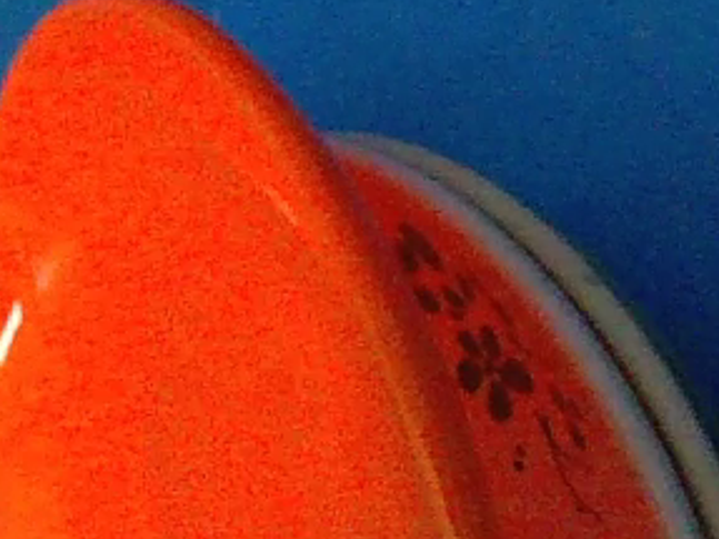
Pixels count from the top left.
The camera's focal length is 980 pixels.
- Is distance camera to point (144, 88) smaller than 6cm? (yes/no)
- No.
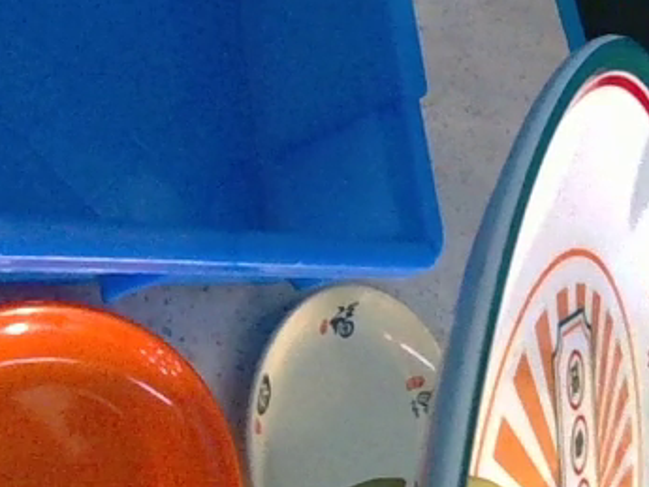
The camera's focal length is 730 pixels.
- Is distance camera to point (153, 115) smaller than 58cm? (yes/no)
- Yes.
